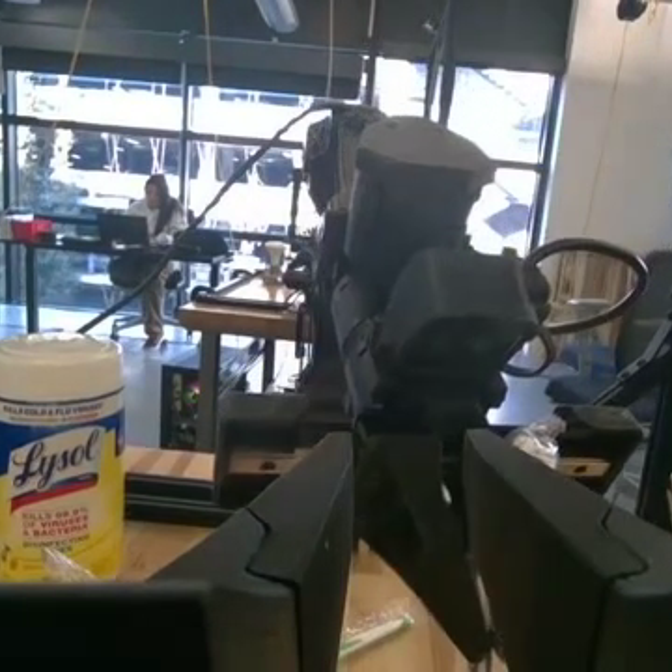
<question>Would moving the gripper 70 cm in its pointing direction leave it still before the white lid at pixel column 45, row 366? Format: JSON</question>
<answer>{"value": false}</answer>
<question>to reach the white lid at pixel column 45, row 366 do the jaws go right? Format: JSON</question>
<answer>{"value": false}</answer>
